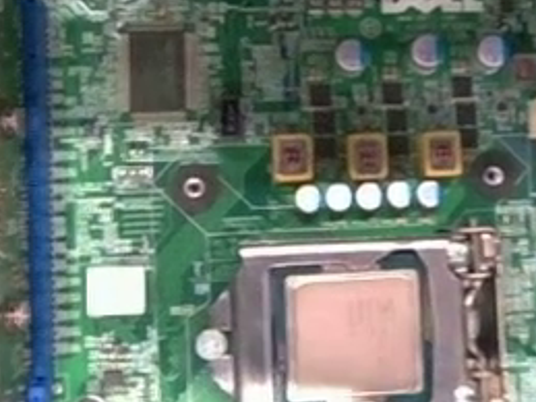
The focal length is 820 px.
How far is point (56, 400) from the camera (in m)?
0.194
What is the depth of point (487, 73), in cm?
21.1
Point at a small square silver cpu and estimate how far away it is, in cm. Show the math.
Pixel: (354, 322)
Opposite edges: (288, 339), (420, 334)
Span in pixels = √((420 − 288)² + (339 − 334)²) = 132 px
Actual span ≈ 3.2 cm
Depth = focal length × actual span ÷ span in pixels = 820 × 3.2 ÷ 132 = 19.9 cm
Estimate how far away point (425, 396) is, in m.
0.199
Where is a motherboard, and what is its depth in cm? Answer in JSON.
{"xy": [147, 222], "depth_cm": 20.0}
